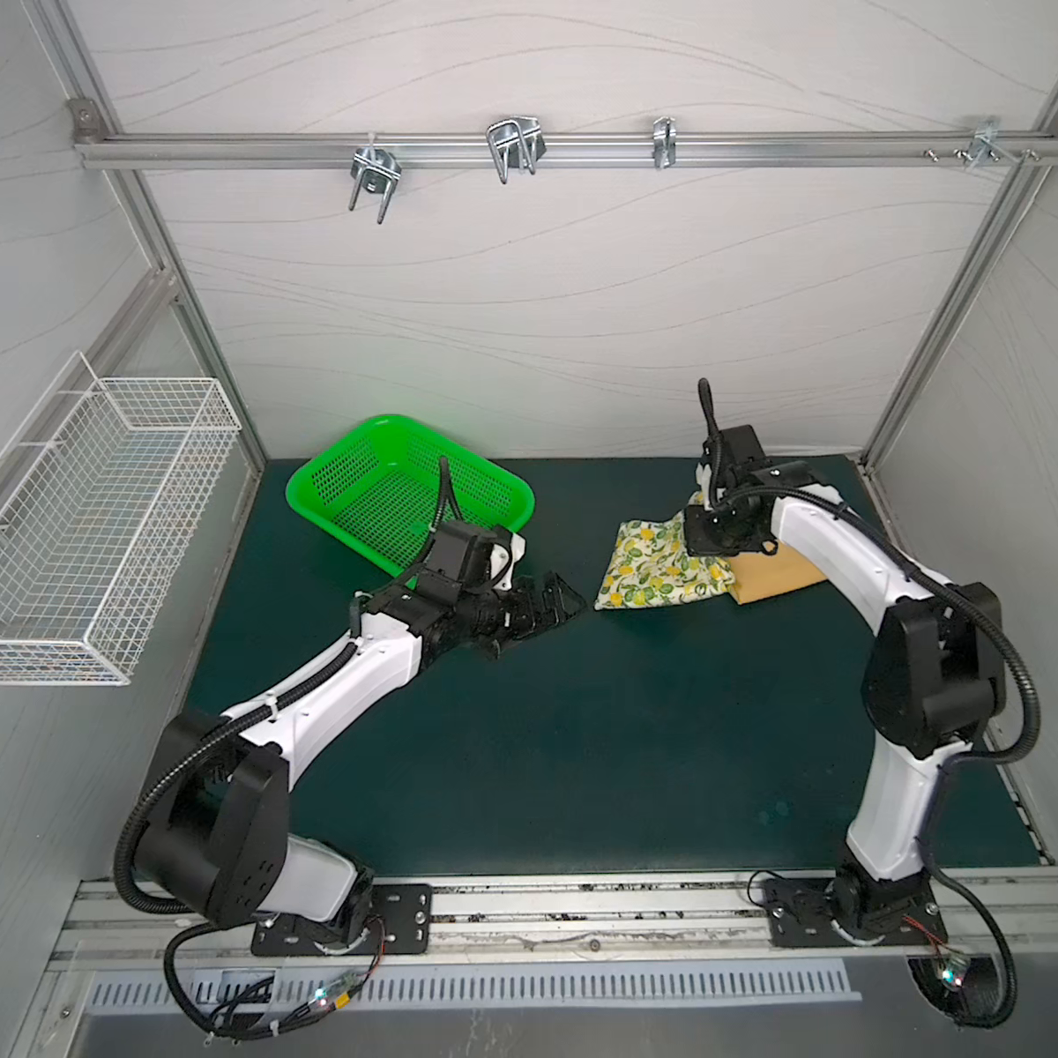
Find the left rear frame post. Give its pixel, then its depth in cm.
(142, 212), 87.5 cm
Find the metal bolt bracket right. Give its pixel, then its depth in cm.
(987, 141), 78.5 cm
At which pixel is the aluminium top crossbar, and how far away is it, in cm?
(949, 145), 81.8 cm
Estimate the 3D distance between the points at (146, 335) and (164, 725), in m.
0.560
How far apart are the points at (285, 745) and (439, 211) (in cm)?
72.6
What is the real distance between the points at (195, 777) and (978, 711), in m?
0.615
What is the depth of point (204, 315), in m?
1.020
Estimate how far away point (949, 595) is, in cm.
51.6
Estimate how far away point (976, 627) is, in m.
0.519
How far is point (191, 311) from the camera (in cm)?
99.5
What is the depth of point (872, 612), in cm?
55.9
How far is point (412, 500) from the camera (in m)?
1.171
